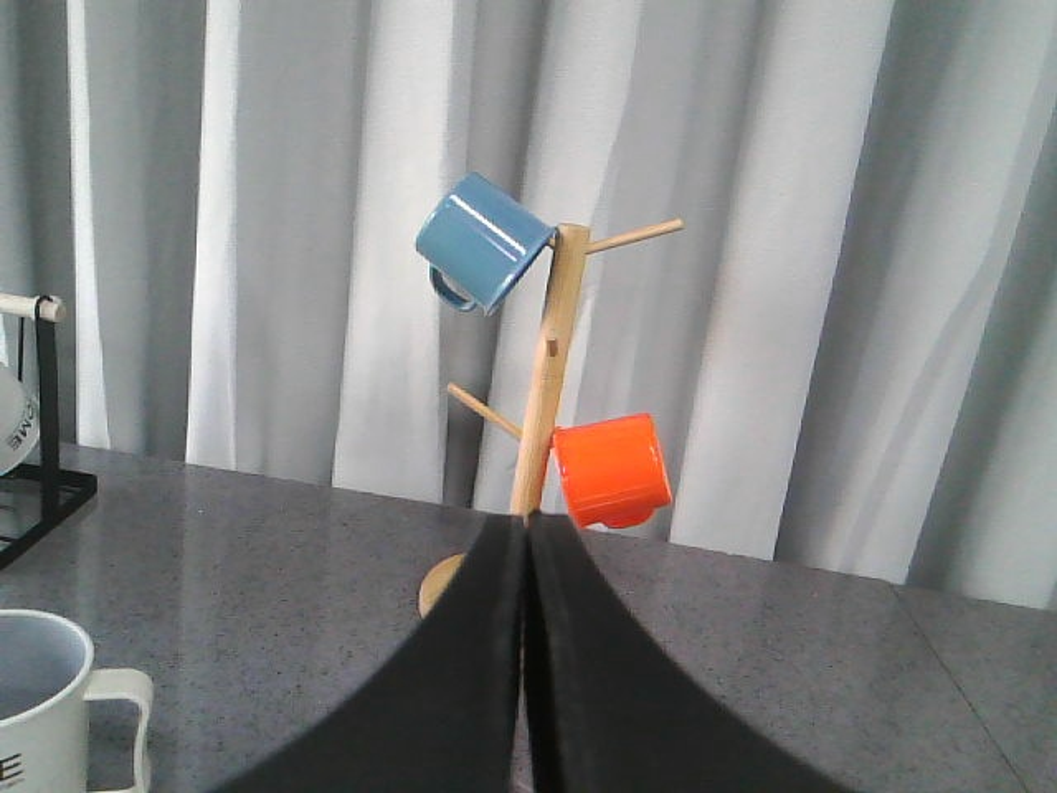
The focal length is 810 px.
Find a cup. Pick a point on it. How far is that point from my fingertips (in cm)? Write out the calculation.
Where the fingertips would meet: at (544, 600), depth ≈ 11.7 cm
Cup: at (479, 240), depth ≈ 50.5 cm
Ahead = object depth - fingertip depth = 50.5 - 11.7 = 38.8 cm
Right of the fingertips ≈ -3.0 cm
Down from the fingertips ≈ -11.7 cm
Total distance = √(ahead² + right² + down²) = √(38.8² + (-3.0)² + (-11.7)²) = 40.6 cm
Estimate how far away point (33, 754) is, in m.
0.33
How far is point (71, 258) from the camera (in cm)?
71.1
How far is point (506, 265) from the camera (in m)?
0.50
